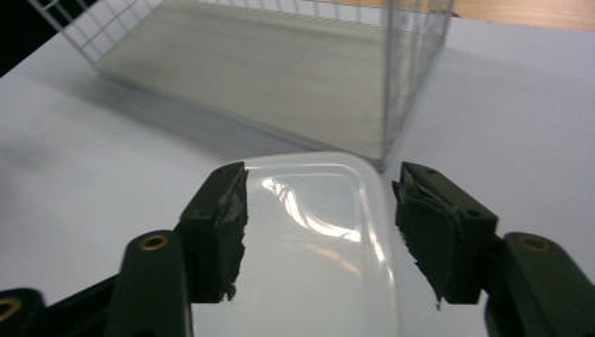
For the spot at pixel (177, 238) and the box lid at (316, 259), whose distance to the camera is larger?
The box lid at (316, 259)
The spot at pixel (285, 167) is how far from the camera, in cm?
Roughly 18.9 centimeters
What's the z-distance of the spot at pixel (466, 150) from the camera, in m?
Roughly 0.242 meters
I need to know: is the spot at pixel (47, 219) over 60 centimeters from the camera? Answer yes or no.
No
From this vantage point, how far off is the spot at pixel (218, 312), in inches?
Roughly 8.6 inches
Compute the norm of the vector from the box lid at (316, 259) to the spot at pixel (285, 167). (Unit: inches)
Roughly 3.1 inches
